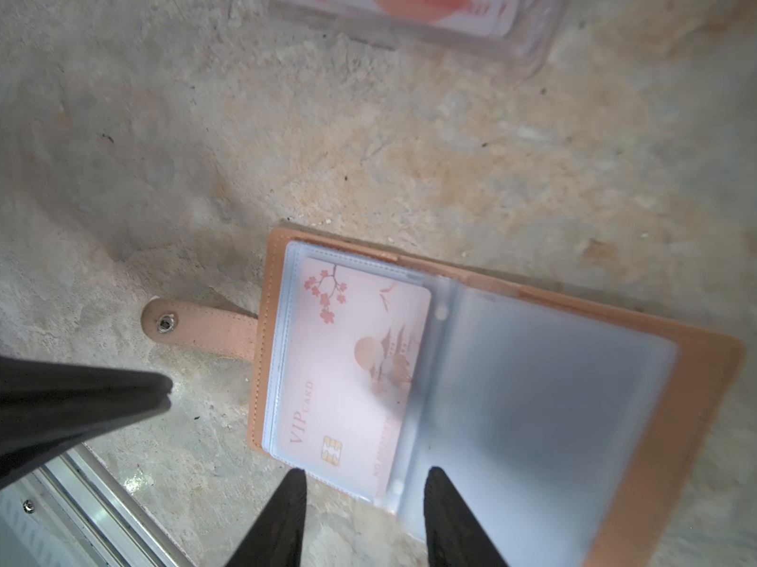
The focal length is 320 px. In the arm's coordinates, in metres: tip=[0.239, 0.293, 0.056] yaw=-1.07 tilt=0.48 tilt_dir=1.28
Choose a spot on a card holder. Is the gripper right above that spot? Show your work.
Card holder: pixel (707, 388)
Spot straight below the gripper: (396, 422)
Gap right in the picture ≈ 0.097 m
Gap up in the picture ≈ 0.025 m
Picture right, in the arm's axes = (cos(yaw), sin(yaw)) = (cos(-1.07), sin(-1.07)) = (0.480, -0.877)
Picture up, in the arm's axes = (-sin(yaw), cos(yaw)) = (0.877, 0.480)
Move = gap right · picture right + gap up · picture up = 0.097 · (0.480, -0.877) + 0.025 · (0.877, 0.480) = (0.068, -0.073) m
New position = tip + move = (0.239, 0.293) + (0.068, -0.073) = (0.307, 0.220) m
Length of the move = √(0.068² + (-0.073)²) = 0.100 m
Lined up (within 0.02 m)? 0.100 ≥ 0.02, so no
